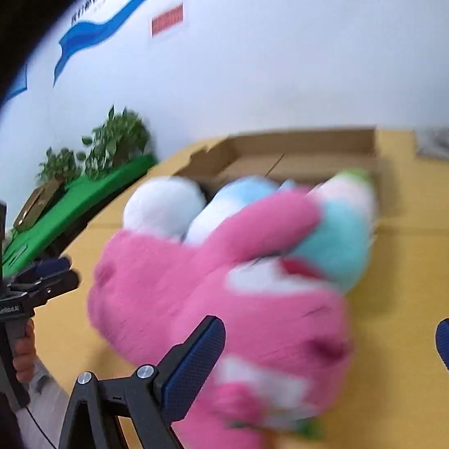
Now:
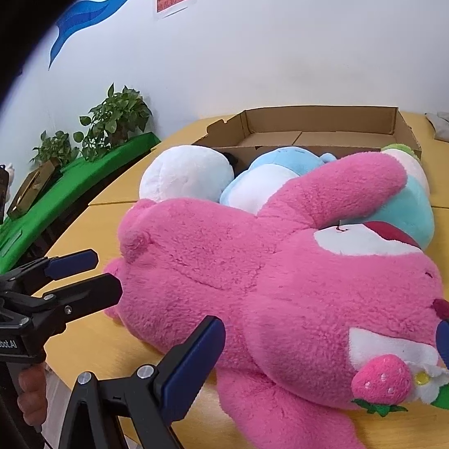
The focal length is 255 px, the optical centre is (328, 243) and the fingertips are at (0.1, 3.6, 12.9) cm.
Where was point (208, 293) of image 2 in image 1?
[148, 316]
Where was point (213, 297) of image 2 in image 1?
[151, 320]
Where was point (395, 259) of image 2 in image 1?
[282, 297]
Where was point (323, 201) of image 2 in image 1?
[244, 239]
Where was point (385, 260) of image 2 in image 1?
[272, 298]
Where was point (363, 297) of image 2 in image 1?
[244, 331]
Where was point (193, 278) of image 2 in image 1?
[139, 303]
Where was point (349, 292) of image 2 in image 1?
[235, 326]
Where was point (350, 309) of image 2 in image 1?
[231, 341]
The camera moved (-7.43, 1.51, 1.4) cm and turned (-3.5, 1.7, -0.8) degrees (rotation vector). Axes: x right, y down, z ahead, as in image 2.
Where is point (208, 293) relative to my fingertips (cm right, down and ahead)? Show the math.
Same point in image 1: (148, 316)
Lens distortion: too large to triangulate
Depth: about 14.5 cm
Right of the camera: about -7.5 cm
Down from the camera: about 3.1 cm
From the fingertips = (right, down, depth) - fingertips = (-7.5, 3.1, 14.5) - (0.1, 3.6, 12.9) = (-7.6, -0.5, 1.6) cm
Between the fingers? no
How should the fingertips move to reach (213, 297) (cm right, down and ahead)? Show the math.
Same point in image 1: (151, 320)
Lens distortion: too large to triangulate
Depth: about 14.5 cm
Right of the camera: about -7.2 cm
Down from the camera: about 3.4 cm
From the fingertips = (right, down, depth) - fingertips = (-7.2, 3.4, 14.5) - (0.1, 3.6, 12.9) = (-7.3, -0.2, 1.6) cm
Between the fingers? no
